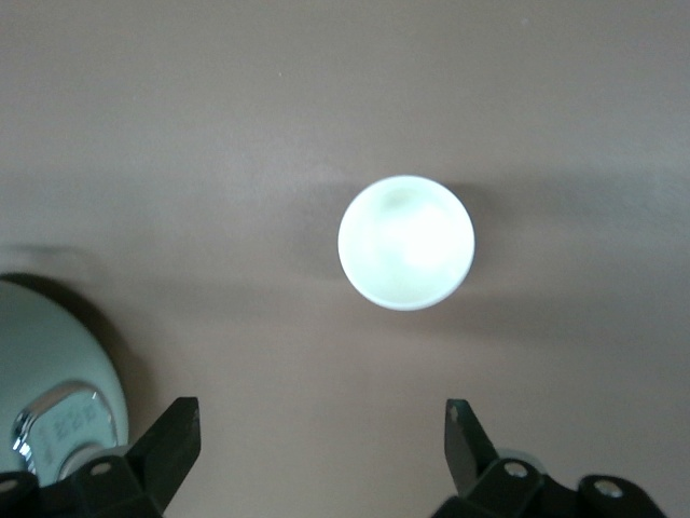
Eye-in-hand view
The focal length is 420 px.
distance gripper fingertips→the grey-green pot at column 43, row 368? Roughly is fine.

25cm

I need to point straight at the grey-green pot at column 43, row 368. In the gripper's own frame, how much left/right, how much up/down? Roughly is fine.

left by 21cm; down by 3cm

